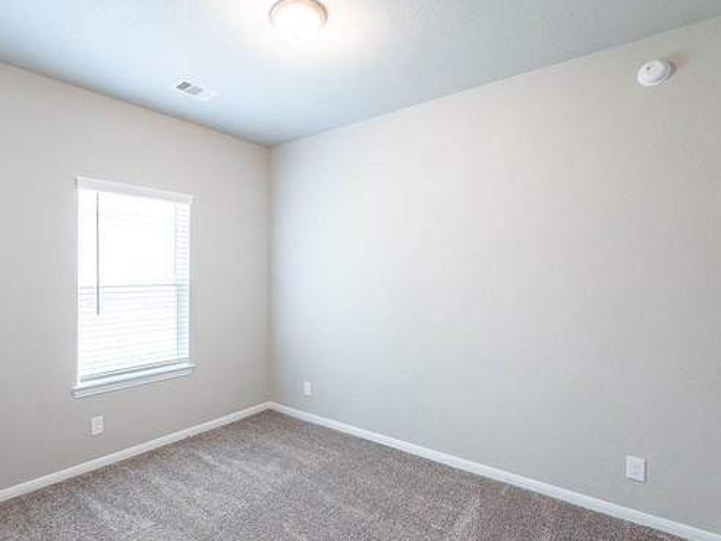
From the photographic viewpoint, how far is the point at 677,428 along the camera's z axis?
2358 mm

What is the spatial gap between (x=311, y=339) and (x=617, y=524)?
2.46 metres

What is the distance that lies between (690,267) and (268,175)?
3351mm

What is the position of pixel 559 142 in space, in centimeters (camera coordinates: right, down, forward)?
(120, -78, 268)

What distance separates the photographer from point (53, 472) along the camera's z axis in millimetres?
2495

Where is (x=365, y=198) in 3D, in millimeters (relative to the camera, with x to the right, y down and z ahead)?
(26, -604, 3478)

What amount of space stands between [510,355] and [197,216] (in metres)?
2.69

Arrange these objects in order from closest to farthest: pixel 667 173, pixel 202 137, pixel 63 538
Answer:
pixel 63 538
pixel 667 173
pixel 202 137

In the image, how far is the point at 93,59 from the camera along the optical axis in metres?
2.32

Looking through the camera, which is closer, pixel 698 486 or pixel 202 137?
pixel 698 486

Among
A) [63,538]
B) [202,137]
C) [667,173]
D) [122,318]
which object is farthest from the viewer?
[202,137]

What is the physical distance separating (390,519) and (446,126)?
261 cm

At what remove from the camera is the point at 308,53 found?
240 centimetres

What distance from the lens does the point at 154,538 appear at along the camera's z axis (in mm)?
2033

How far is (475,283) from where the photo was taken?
2.97m

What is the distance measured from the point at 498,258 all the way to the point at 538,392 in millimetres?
889

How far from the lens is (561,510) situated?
251 cm

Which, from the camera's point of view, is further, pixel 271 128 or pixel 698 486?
pixel 271 128

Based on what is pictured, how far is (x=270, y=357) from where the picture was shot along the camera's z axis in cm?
413

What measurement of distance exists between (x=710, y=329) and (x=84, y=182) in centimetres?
382

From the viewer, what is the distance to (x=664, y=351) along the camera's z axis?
2392 millimetres

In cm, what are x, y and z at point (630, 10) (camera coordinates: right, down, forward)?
(131, -128, 219)

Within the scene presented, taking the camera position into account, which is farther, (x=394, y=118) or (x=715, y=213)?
(x=394, y=118)
